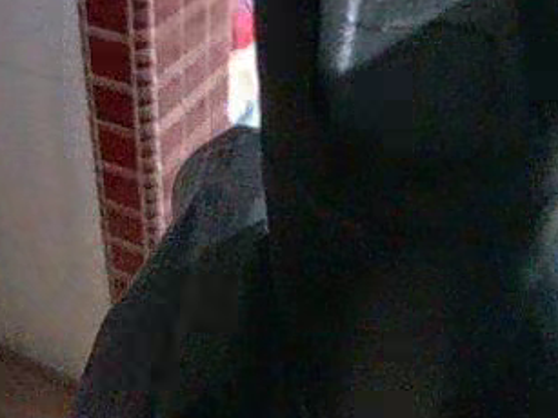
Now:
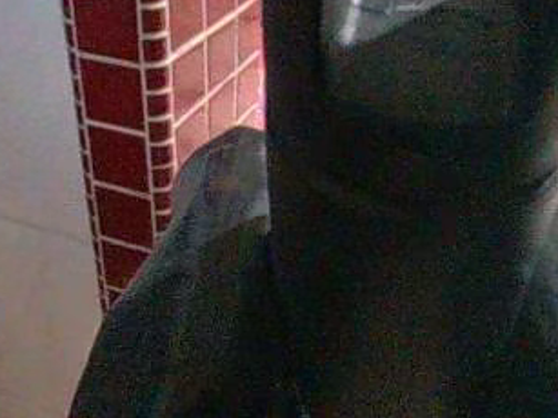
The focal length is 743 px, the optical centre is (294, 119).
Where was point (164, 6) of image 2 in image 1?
out of view
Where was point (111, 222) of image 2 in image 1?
[99, 69]
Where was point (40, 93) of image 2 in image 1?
out of view
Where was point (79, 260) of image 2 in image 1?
[73, 106]
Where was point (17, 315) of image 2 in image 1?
[23, 157]
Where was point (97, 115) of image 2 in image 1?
out of view
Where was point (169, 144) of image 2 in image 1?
[145, 2]
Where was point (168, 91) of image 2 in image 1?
out of view
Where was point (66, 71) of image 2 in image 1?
out of view
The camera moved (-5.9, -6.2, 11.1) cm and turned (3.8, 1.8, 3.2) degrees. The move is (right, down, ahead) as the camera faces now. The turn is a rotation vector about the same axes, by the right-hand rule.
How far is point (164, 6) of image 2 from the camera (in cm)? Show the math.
Same point in image 1: out of view, so can't triangulate
Depth by eye ~ 42.8 cm
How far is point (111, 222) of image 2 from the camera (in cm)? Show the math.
Same point in image 1: (99, 69)
Lens distortion: small
Corrected for the turn = (99, 69) rotated by (-3.8, -1.8, -3.2) degrees = (73, 130)
Disparity in y = 130 - 222 = -92 px
Pixels from centre = 130 - 119 = 11 px
Depth = (focal length * move down - pixels from centre * move ahead) / disparity = (743 * (-6.2) - 11 * 11.1) / (-92) = (-4606.6 - 122.1) / (-92) = -4728.7 / (-92) = 51.4 cm
